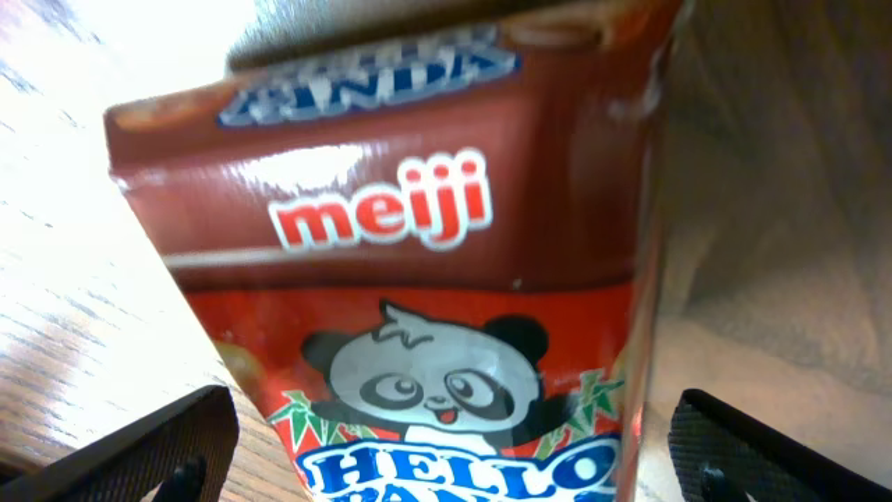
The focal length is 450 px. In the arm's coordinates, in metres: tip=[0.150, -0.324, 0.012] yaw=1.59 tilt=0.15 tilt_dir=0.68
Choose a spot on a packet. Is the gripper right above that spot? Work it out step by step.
Packet: at (385, 190)
Going straight down, the gripper lands at: (445, 411)
Error right in the picture ~ -0.009 m
Error up in the picture ~ 0.060 m
Picture right, in the arm's axes = (cos(yaw), sin(yaw)) = (cos(1.59), sin(1.59)) = (-0.019, 1.000)
Picture up, in the arm's axes = (-sin(yaw), cos(yaw)) = (-1.000, -0.019)
Move = error right * picture right + error up * picture up = -0.009 * (-0.019, 1.000) + 0.060 * (-1.000, -0.019) = (-0.060, -0.010) m
Goal = tip + move = (0.150, -0.324) + (-0.060, -0.010) = (0.090, -0.334) m
Length of the move = sqrt((-0.060)**2 + (-0.010)**2) = 0.061 m
Lined up (within 0.02 m)? 0.061 >= 0.02, so no
